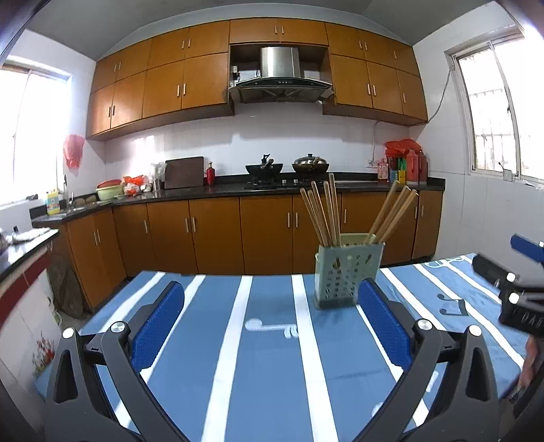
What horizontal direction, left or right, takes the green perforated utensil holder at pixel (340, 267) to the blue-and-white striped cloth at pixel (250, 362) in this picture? left
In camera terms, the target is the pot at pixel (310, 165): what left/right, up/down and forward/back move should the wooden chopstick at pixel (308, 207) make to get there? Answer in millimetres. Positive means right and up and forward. (+258, +430, +1306)
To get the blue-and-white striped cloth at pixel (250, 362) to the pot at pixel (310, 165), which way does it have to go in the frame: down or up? up
